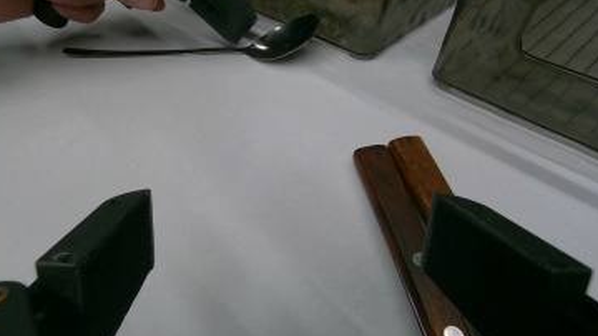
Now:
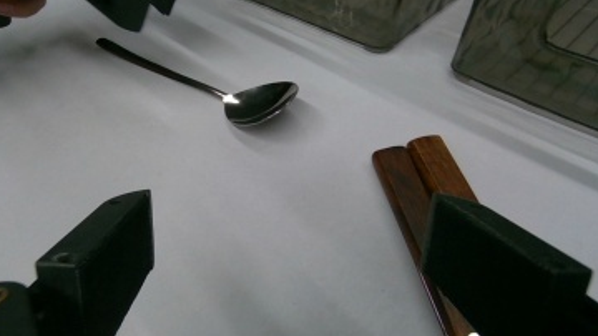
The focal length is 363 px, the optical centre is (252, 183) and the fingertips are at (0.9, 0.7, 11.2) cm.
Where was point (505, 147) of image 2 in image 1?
[483, 151]
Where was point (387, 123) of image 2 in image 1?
[369, 124]
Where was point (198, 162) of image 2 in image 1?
[179, 154]
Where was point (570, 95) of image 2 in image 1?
[544, 105]
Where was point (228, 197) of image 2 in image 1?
[208, 189]
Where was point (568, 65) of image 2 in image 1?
[543, 77]
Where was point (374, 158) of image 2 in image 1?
[355, 156]
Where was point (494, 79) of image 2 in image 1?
[473, 87]
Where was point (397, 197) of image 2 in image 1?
[377, 193]
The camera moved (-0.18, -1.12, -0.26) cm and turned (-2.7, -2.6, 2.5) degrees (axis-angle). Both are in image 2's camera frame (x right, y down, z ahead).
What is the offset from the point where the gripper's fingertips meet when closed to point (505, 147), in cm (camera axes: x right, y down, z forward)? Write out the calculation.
In image 1: (483, 151)
Lens distortion: small
Corrected for the turn = (483, 151) rotated by (2.7, 2.6, -2.5) degrees = (506, 122)
Parallax in y = 122 - 147 = -25 px
Pixels from centre = 122 - 183 = -61 px
Depth = (focal length * move down - pixels from centre * move ahead) / parallax = (363 * (-1.12) - (-61) * (-0.26)) / (-25) = (-406.56 - 15.86) / (-25) = -422.42 / (-25) = 16.9 cm
Right of the camera ~ 12.0 cm
Down from the camera ~ -1.7 cm
From the fingertips = (right, down, depth) - fingertips = (12.0, -1.7, 16.9) - (0.9, 0.7, 11.2) = (11.1, -2.4, 5.7) cm
If I closed now, would that point be between the fingertips? no
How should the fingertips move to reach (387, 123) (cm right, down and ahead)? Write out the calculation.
In image 1: (369, 124)
Lens distortion: small
Corrected for the turn = (369, 124) rotated by (2.7, 2.6, -2.5) degrees = (385, 100)
Parallax in y = 100 - 123 = -23 px
Pixels from centre = 100 - 183 = -83 px
Depth = (focal length * move down - pixels from centre * move ahead) / parallax = (363 * (-1.12) - (-83) * (-0.26)) / (-23) = (-406.56 - 21.58) / (-23) = -428.14 / (-23) = 18.6 cm
Right of the camera = (x - centre x) * depth / focal length = (387 - 252) * 18.6 / 363 = 6.9 cm
Down from the camera = (y - centre y) * depth / focal length = (123 - 183) * 18.6 / 363 = -3.1 cm
From the fingertips = (right, down, depth) - fingertips = (6.9, -3.1, 18.6) - (0.9, 0.7, 11.2) = (6.0, -3.8, 7.4) cm
If I closed now, would that point be between the fingertips? no
